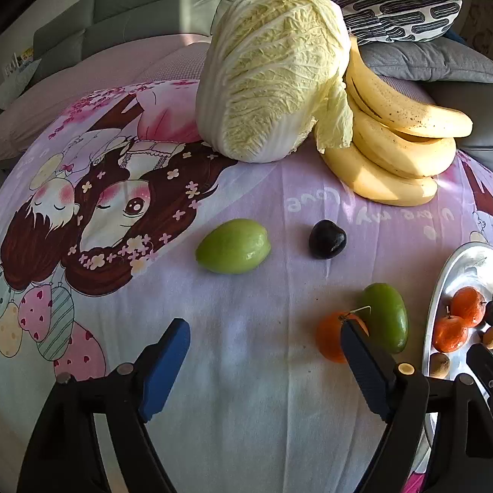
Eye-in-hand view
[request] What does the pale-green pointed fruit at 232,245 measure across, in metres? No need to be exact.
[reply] 0.04
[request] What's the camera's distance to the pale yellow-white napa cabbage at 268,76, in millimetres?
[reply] 113
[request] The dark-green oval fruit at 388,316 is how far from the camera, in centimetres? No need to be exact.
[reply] 14
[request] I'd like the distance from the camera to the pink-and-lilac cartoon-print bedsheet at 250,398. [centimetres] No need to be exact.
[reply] 14
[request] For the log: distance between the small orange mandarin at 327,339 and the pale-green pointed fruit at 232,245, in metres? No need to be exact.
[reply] 0.09
